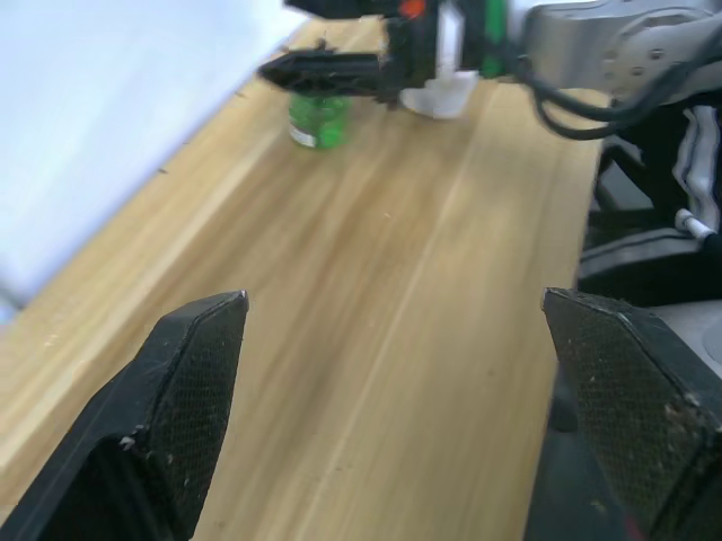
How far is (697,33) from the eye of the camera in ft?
0.699

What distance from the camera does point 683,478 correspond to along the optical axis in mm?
61

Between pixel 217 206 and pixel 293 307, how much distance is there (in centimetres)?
9.4

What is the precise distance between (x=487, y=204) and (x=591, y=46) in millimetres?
123

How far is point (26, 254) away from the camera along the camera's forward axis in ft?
0.803

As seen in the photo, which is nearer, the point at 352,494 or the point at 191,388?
the point at 191,388

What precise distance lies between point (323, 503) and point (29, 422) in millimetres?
155

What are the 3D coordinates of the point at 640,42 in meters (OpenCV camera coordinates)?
(0.142, -0.113, 0.223)

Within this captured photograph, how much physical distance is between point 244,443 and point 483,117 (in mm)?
318

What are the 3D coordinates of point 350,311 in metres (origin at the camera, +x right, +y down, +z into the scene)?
(-0.006, 0.027, 0.270)

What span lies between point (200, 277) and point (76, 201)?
83 mm

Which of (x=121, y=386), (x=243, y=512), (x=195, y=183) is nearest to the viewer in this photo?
(x=121, y=386)

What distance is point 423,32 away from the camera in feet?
0.746

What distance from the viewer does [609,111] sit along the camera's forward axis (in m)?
0.231

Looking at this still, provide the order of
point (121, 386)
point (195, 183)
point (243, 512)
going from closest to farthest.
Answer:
point (121, 386) → point (243, 512) → point (195, 183)

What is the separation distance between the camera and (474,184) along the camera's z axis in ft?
1.114

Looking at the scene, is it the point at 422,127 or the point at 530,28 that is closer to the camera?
the point at 530,28

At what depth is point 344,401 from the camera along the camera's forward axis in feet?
0.789

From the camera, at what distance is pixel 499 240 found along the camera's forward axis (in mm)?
312

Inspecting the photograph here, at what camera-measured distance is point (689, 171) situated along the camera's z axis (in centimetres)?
84.6

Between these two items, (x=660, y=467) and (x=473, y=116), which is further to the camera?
(x=473, y=116)

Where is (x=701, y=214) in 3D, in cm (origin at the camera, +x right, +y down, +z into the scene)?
(63.7, -9.7, 82.1)

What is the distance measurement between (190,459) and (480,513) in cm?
19.5
